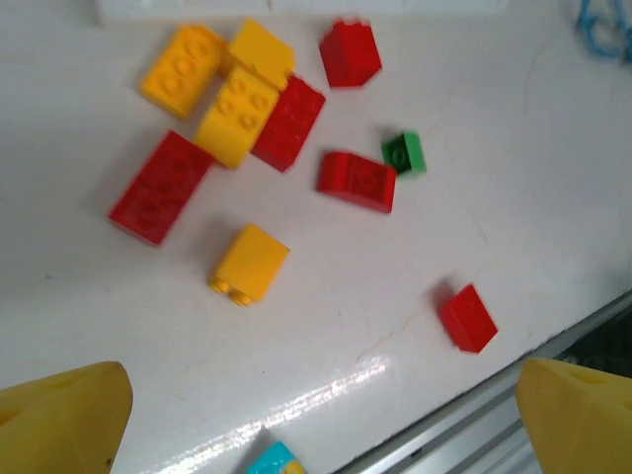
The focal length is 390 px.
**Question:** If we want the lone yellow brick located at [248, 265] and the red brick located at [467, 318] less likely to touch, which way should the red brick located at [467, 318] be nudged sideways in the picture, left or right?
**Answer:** Right

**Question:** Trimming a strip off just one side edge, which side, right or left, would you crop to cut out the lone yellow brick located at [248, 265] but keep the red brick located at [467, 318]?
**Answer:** Left

